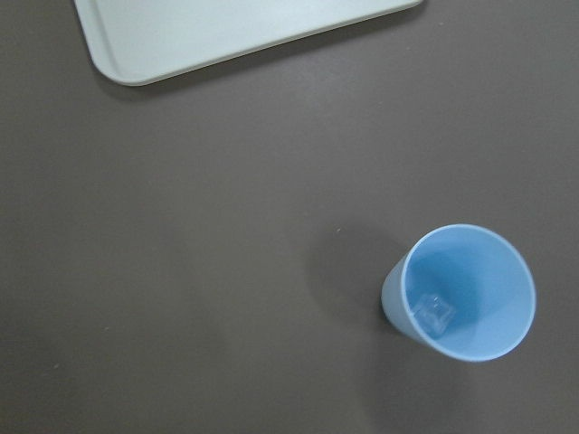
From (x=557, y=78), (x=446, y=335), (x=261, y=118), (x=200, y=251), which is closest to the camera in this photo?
(x=446, y=335)

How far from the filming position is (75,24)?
14.02 inches

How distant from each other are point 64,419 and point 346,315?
0.676ft

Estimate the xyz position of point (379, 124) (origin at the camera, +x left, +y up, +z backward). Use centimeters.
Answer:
(-7.4, 7.9, -34.7)

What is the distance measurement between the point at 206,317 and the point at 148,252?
0.065 m

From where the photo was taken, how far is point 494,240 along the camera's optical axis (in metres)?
0.244

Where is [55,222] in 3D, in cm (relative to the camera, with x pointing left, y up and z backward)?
(17.5, -0.3, -31.5)

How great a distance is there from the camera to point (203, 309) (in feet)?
1.000

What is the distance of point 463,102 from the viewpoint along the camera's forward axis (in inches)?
14.01

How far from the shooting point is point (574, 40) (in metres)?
0.377

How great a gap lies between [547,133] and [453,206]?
0.357 ft

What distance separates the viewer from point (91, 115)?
33.7 cm

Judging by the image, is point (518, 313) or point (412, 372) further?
point (412, 372)

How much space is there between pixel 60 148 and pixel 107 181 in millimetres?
47

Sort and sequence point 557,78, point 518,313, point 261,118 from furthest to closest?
point 557,78 > point 261,118 > point 518,313

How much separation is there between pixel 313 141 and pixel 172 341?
186 mm

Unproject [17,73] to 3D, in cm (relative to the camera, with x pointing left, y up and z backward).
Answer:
(22.3, 12.0, -34.3)

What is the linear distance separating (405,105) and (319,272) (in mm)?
159

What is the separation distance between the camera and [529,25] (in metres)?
0.378

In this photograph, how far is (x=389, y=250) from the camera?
0.322 m

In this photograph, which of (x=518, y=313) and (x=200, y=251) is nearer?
(x=518, y=313)

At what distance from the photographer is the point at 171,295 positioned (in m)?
0.306

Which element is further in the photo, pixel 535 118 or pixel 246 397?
pixel 535 118
